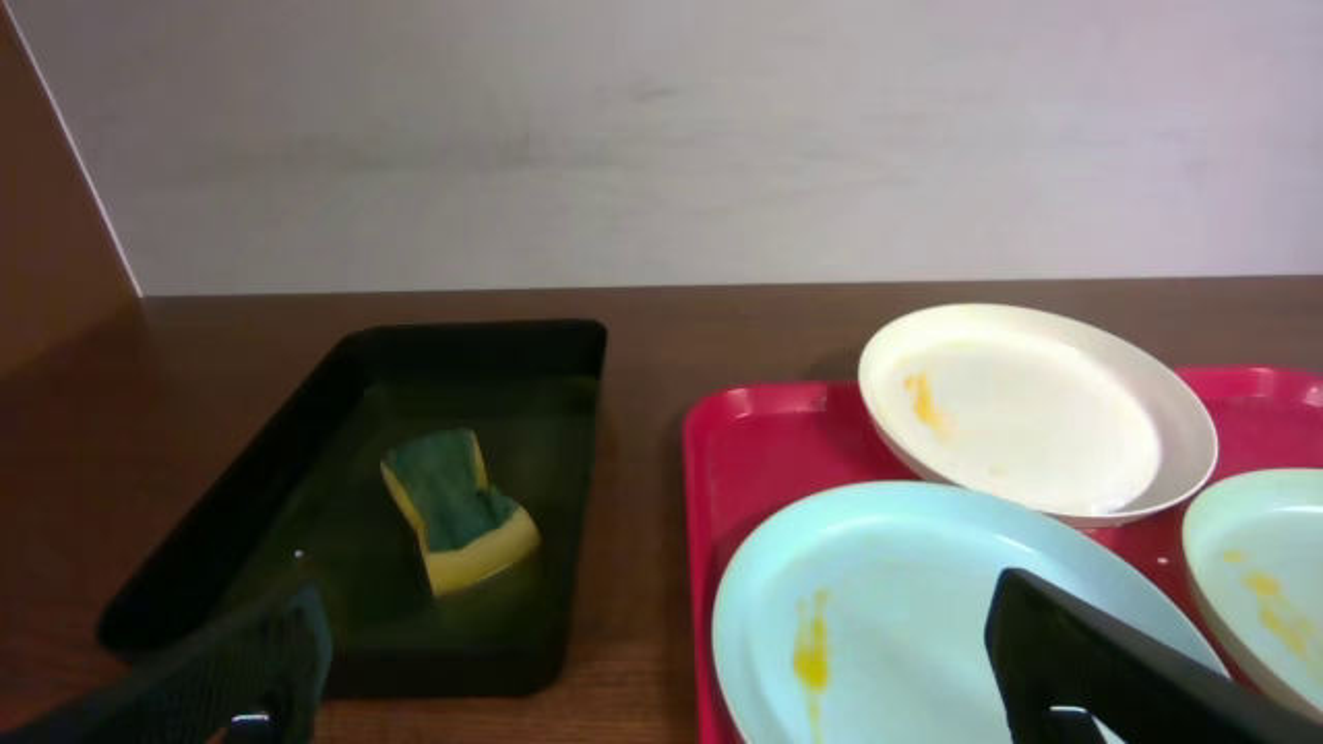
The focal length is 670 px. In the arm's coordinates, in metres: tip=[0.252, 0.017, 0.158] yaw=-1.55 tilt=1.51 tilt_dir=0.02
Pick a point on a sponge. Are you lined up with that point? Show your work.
Sponge: pixel (476, 528)
Where the gripper would land if lowered vertically: below the picture
Offset right in the picture ≈ -0.092 m
Offset up in the picture ≈ 0.174 m
Picture right, in the arm's axes = (cos(yaw), sin(yaw)) = (cos(-1.55), sin(-1.55)) = (0.021, -1.000)
Picture up, in the arm's axes = (-sin(yaw), cos(yaw)) = (1.000, 0.021)
Move = offset right × picture right + offset up × picture up = -0.092 × (0.021, -1.000) + 0.174 × (1.000, 0.021) = (0.172, 0.096) m
New position = tip + move = (0.252, 0.017) + (0.172, 0.096) = (0.424, 0.113) m
Length of the move = √(0.172² + 0.096²) = 0.197 m
Lined up (within 0.02 m)? 0.197 ≥ 0.02, so no
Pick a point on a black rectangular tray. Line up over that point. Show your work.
Black rectangular tray: pixel (296, 519)
Where the gripper would land if lowered vertically: below the picture
Offset right in the picture ≈ -0.205 m
Offset up in the picture ≈ 0.210 m
Picture right, in the arm's axes = (cos(yaw), sin(yaw)) = (cos(-1.55), sin(-1.55)) = (0.021, -1.000)
Picture up, in the arm's axes = (-sin(yaw), cos(yaw)) = (1.000, 0.021)
Move = offset right × picture right + offset up × picture up = -0.205 × (0.021, -1.000) + 0.210 × (1.000, 0.021) = (0.206, 0.209) m
New position = tip + move = (0.252, 0.017) + (0.206, 0.209) = (0.458, 0.226) m
Length of the move = √(0.206² + 0.209²) = 0.293 m
Lined up already (within 0.02 m)? 0.293 ≥ 0.02, so no
